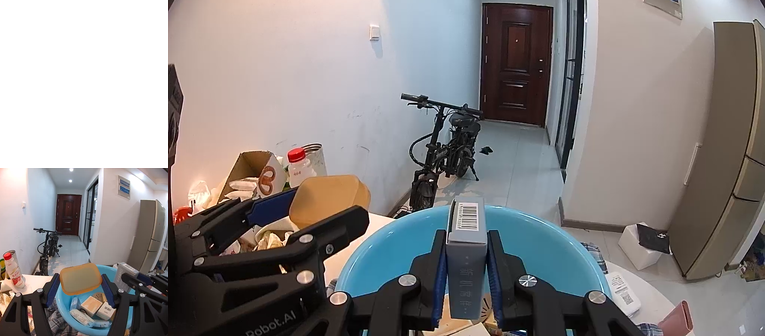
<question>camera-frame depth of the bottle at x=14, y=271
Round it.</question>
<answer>Roughly 9 in</answer>
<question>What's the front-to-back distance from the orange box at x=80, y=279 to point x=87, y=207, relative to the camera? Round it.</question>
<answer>Roughly 97 in</answer>
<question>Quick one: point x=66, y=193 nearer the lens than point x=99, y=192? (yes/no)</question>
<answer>No</answer>
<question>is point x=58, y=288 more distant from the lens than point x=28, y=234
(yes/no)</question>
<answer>No</answer>
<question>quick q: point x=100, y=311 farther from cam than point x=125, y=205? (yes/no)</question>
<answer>No</answer>
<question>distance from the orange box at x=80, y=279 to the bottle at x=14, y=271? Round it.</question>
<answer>Roughly 13 in</answer>
